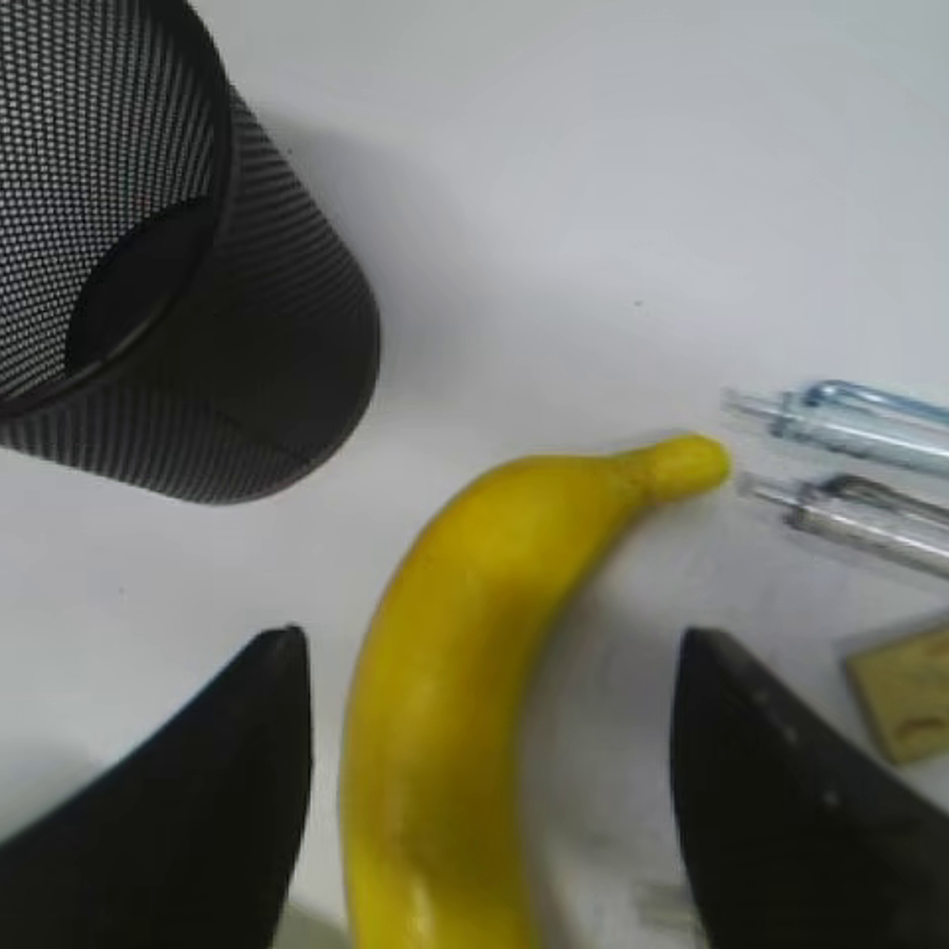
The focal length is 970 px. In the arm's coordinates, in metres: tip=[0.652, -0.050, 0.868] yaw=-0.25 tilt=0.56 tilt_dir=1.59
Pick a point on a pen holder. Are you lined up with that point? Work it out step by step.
Pen holder: at (91, 277)
Where the gripper would land: (554, 674)
Gap right in the image ~ -0.112 m
Gap up in the image ~ 0.093 m
Image right, in the arm's axes = (cos(yaw), sin(yaw)) = (cos(-0.25), sin(-0.25)) = (0.969, -0.247)
Image up, in the arm's axes = (-sin(yaw), cos(yaw)) = (0.247, 0.969)
Move = gap right * image right + gap up * image up = -0.112 * (0.969, -0.247) + 0.093 * (0.247, 0.969) = (-0.086, 0.118) m
Goal = tip + move = (0.652, -0.050) + (-0.086, 0.118) = (0.566, 0.068) m
Distance to move = sqrt((-0.086)**2 + 0.118**2) = 0.146 m
Lined up (within 0.02 m)? 0.146 >= 0.02, so no
